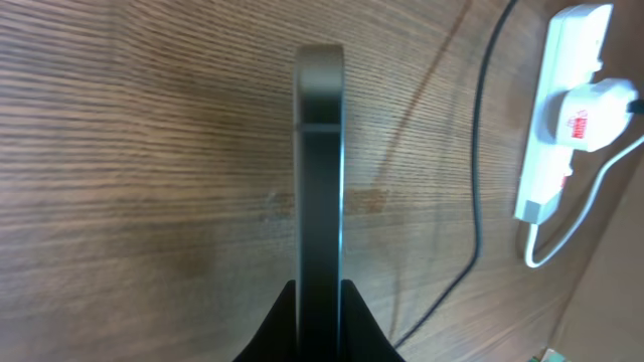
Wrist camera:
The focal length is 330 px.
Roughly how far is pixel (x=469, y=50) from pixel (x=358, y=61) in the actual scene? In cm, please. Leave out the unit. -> 9.6
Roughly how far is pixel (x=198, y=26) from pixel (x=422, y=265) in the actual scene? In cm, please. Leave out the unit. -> 23.8
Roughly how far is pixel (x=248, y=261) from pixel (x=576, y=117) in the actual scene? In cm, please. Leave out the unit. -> 27.3
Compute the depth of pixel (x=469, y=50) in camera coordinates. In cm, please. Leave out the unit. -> 21.3
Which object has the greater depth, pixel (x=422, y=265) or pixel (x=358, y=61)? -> pixel (x=422, y=265)
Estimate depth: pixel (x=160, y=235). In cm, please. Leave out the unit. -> 13.5
